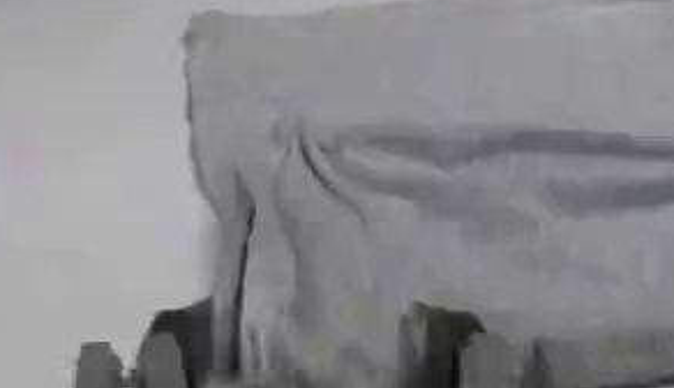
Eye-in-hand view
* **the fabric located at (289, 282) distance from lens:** 25.6cm
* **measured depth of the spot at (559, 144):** 32.1cm
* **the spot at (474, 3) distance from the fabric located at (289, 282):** 29.5cm
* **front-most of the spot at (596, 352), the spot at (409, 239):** the spot at (596, 352)
